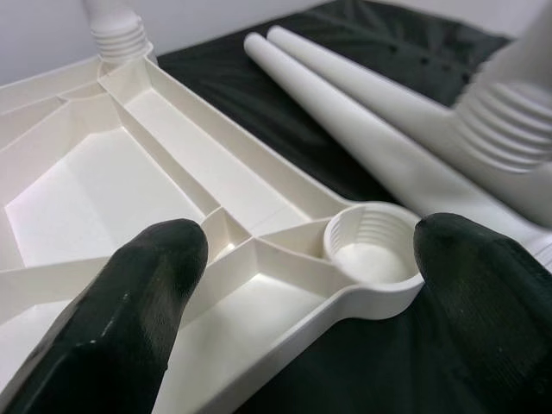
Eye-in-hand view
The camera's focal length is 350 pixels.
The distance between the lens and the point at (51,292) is 21 cm.
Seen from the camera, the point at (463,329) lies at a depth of 8 cm.
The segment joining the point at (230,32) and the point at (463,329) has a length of 49 cm.
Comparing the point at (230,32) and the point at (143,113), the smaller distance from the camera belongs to the point at (143,113).
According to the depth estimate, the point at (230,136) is 29 cm from the camera.
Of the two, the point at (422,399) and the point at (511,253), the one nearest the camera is the point at (511,253).
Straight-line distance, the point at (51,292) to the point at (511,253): 23 cm.
